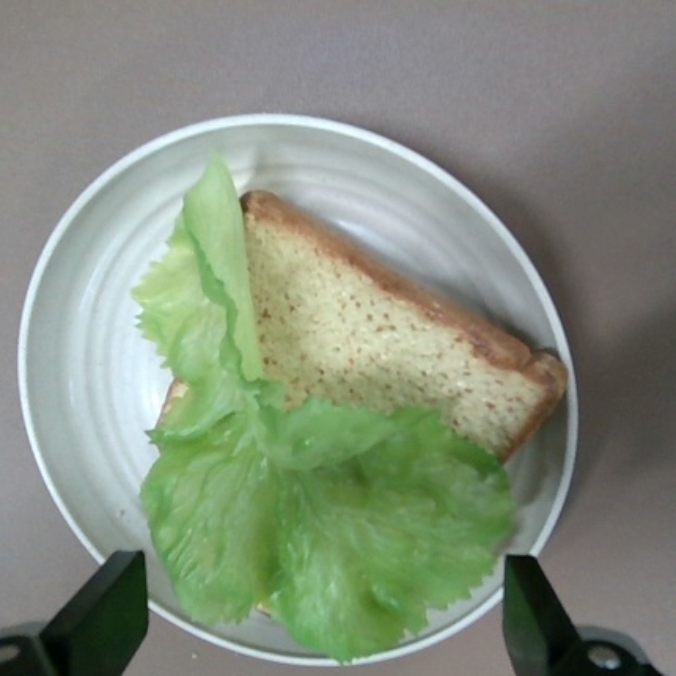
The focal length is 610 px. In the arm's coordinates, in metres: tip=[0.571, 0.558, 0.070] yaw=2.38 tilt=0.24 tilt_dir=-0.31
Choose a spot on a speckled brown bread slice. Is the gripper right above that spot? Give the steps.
Speckled brown bread slice: pixel (390, 345)
Going straight down, the gripper lands at: (358, 513)
Gap right in the picture ≈ 0.008 m
Gap up in the picture ≈ 0.054 m
Picture right, in the arm's axes = (cos(yaw), sin(yaw)) = (cos(2.38), sin(2.38)) = (-0.724, 0.690)
Picture up, in the arm's axes = (-sin(yaw), cos(yaw)) = (-0.690, -0.724)
Move = gap right * picture right + gap up * picture up = 0.008 * (-0.724, 0.690) + 0.054 * (-0.690, -0.724) = (-0.043, -0.034) m
New position = tip + move = (0.571, 0.558) + (-0.043, -0.034) = (0.528, 0.524) m
Length of the move = sqrt((-0.043)^2 + (-0.034)^2) = 0.055 m
Lined up (within 0.02 m)? 0.055 >= 0.02, so no
